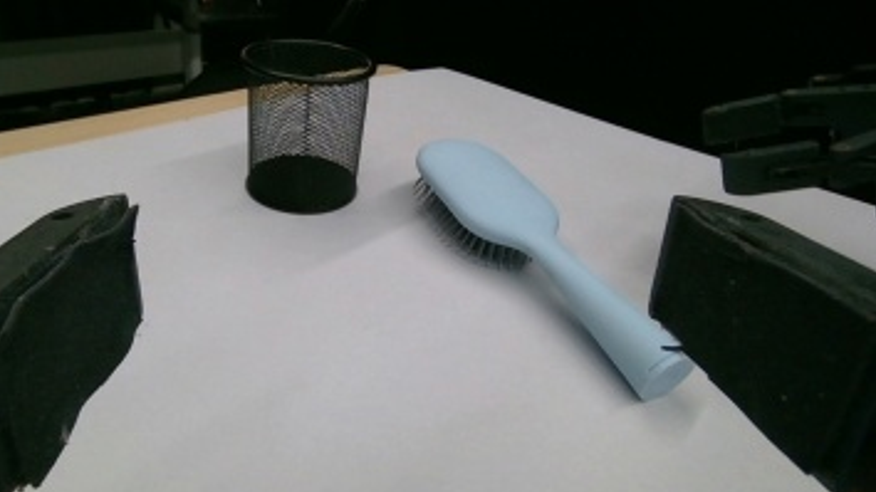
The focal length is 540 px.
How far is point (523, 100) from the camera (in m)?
0.668
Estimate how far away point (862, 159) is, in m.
0.265
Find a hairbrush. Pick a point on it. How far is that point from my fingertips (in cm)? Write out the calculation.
Where the fingertips would meet: at (408, 224), depth ~ 11.2 cm
Hairbrush: at (506, 208), depth ~ 33.6 cm
Ahead = object depth - fingertip depth = 33.6 - 11.2 = 22.4 cm
Right of the fingertips ~ 8.1 cm
Down from the fingertips ~ -0.6 cm
Total distance = sqrt(ahead**2 + right**2 + down**2) = sqrt(22.4**2 + 8.1**2 + (-0.6)**2) = 23.8 cm
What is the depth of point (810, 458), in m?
0.066
